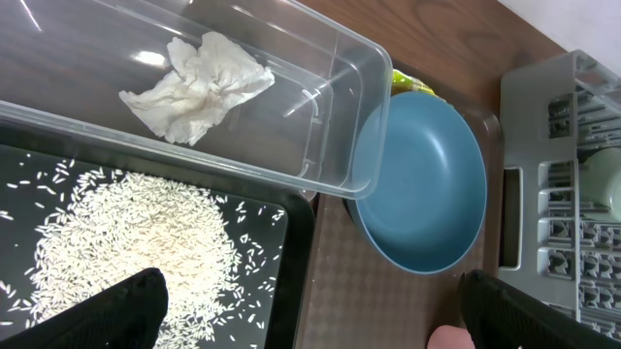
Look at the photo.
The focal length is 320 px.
### If the robot turned its wrist camera as little as possible so that the rice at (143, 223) just slipped out of view, would it turn right or left?
right

### If arms enter from the left and right edges of the photo and the nearer arm always does the grasp, should the left arm take the black tray at (50, 146)?
yes

### Suppose the image is cut in two down the middle and only the right piece is saved. Is the rice in the saved piece?
no

